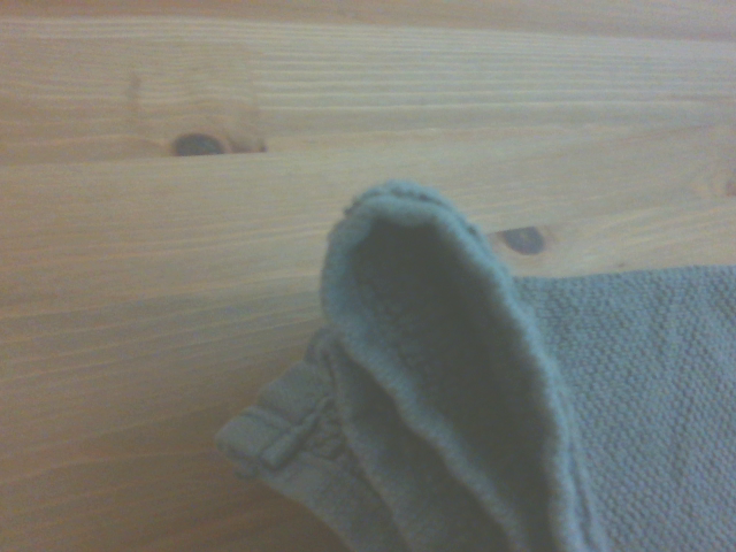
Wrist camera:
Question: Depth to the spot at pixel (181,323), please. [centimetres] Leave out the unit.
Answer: 24.5

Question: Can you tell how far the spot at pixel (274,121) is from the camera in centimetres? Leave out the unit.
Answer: 28.3

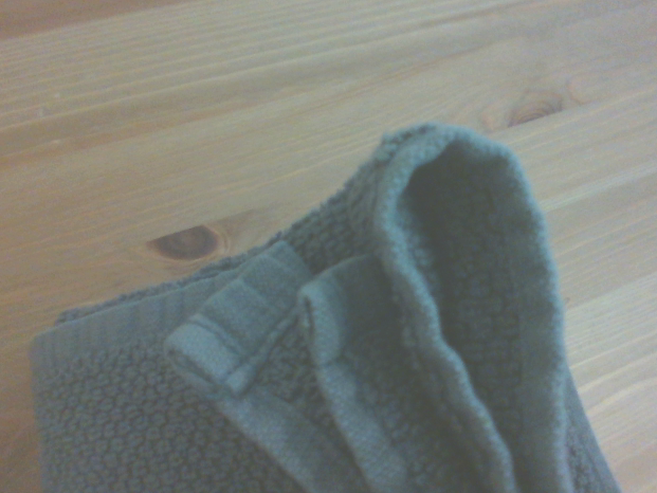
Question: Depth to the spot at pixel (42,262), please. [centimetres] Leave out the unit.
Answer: 25.4

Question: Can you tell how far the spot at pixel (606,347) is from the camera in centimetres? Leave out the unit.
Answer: 29.8

